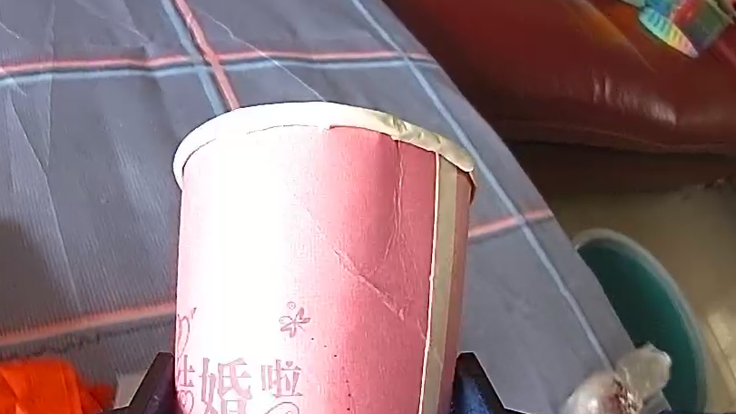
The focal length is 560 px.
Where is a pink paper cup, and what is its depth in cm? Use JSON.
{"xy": [310, 257], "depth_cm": 9.3}
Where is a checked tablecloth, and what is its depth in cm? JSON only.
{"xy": [54, 47], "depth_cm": 30.9}
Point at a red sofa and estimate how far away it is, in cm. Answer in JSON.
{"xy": [509, 21], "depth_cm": 74.9}
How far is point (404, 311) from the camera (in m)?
0.095
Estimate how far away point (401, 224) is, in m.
0.098
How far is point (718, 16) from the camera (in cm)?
126.4
